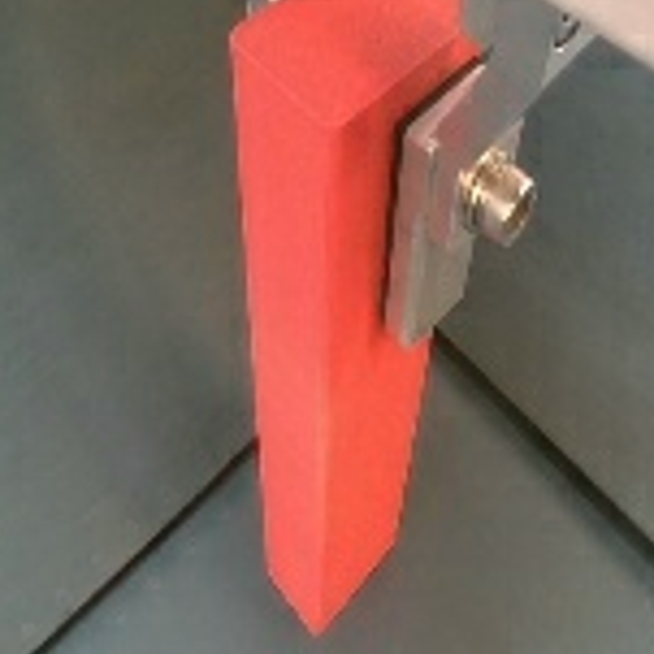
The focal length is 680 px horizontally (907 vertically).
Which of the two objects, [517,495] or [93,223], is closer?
[93,223]

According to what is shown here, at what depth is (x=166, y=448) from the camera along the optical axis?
22.8cm

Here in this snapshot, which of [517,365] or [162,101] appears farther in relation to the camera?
[517,365]

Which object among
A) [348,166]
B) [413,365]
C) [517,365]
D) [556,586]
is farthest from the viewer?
[517,365]

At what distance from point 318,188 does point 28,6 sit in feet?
0.442

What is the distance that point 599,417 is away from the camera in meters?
0.234

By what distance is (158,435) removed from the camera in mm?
227

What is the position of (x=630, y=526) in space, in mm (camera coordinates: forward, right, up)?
(237, 107, -53)

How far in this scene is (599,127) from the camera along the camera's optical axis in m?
0.245

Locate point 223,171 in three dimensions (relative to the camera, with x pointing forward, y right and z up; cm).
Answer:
(24.0, -3.6, 4.1)

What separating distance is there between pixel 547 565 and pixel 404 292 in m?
0.128

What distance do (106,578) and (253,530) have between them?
51mm

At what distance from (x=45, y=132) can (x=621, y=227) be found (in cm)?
19.1

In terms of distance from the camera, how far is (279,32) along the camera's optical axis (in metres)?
0.121

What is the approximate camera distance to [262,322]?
0.507 feet

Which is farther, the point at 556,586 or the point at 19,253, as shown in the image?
the point at 556,586

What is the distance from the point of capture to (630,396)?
0.755ft

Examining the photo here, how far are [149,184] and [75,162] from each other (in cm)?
2.4

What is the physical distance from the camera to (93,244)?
0.709 feet

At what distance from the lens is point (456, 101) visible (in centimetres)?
11.5

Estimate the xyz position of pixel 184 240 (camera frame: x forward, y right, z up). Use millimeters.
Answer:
(232, -49, 22)

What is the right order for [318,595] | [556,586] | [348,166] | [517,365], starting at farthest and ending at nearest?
1. [517,365]
2. [556,586]
3. [318,595]
4. [348,166]

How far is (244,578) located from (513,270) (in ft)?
0.425
